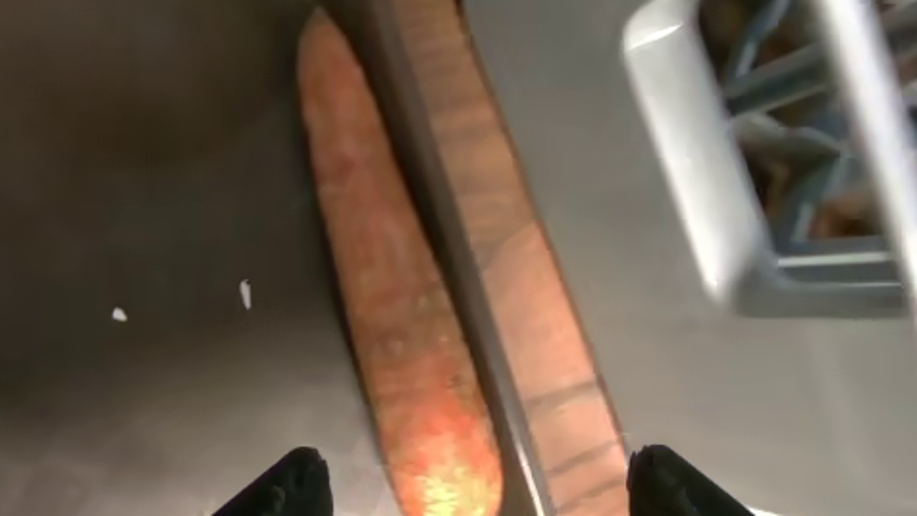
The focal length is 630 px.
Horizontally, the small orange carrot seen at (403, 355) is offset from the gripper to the left.
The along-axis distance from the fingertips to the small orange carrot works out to 4.6 centimeters.
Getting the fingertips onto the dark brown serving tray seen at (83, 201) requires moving 8.8 centimeters left, 2.2 centimeters up and 6.1 centimeters forward.
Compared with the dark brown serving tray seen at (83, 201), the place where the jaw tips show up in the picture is lower.
